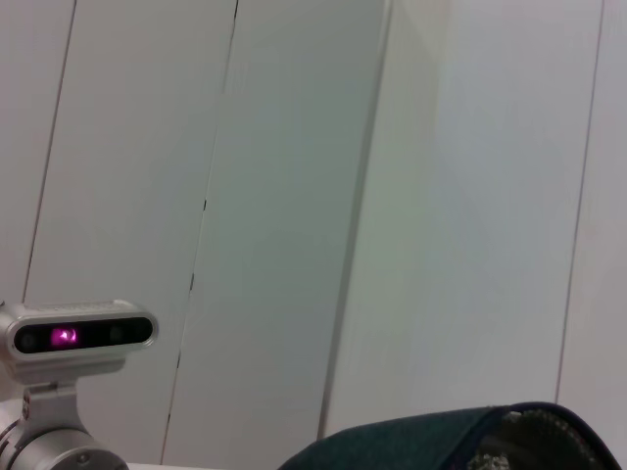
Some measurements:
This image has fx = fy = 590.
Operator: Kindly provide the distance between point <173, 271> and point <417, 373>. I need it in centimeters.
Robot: ~67.5 cm
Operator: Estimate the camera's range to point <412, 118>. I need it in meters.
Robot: ~1.231 m
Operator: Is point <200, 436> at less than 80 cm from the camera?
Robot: no
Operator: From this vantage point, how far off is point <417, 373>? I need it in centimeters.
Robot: ~106.3 cm
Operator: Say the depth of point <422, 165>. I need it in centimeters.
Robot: ~115.8 cm
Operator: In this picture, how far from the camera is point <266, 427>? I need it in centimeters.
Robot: ~150.8 cm
